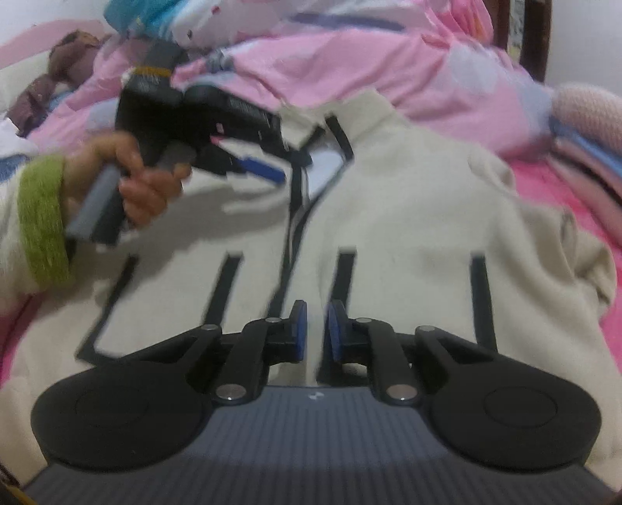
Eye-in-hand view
The spot at [453, 54] vs the spot at [350, 203]: is the first one nearer the camera?
A) Yes
B) No
B

Which of the spot at [190, 241] and the spot at [173, 140] is at the greater distance from the camera?
A) the spot at [190, 241]
B) the spot at [173, 140]
A

Depth estimate for the spot at [275, 433], please.
A) 23 millimetres
B) 48 millimetres
B

Could you work out the distance between the spot at [134, 274] and the spot at [453, 54]?
A) 939 millimetres
B) 503 millimetres
B

depth of the spot at [166, 298]
A) 292 millimetres
B) 184 millimetres
B

